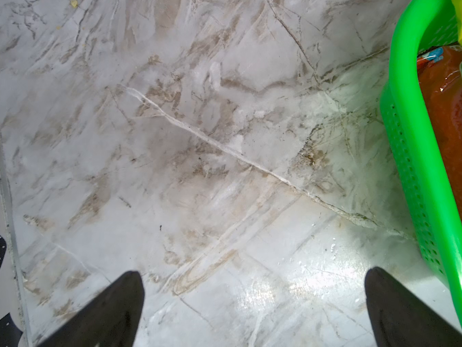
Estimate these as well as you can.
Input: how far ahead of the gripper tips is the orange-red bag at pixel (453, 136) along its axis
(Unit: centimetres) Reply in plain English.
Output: Around 10.6 cm forward.
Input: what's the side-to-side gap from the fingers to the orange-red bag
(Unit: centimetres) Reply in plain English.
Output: About 16.1 cm to the right, I think.
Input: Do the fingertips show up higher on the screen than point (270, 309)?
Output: Yes.
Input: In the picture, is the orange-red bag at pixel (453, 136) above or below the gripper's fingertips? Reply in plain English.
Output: The orange-red bag at pixel (453, 136) appears above the gripper's fingertips in the picture.
